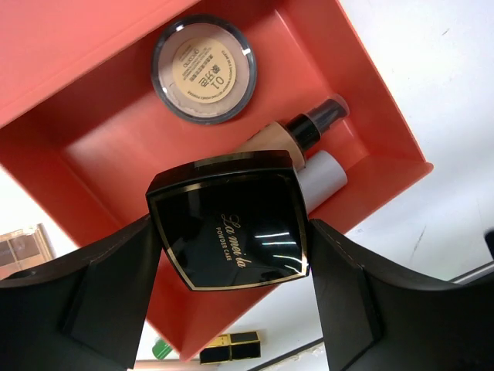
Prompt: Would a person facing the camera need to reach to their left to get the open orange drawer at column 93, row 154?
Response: No

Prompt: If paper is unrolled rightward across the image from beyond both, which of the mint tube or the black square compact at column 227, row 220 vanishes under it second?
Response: The mint tube

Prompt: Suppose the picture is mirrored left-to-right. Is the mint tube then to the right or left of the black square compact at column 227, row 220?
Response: Left

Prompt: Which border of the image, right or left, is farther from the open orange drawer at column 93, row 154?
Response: Right

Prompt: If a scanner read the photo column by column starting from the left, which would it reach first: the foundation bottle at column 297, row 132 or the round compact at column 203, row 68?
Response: The round compact

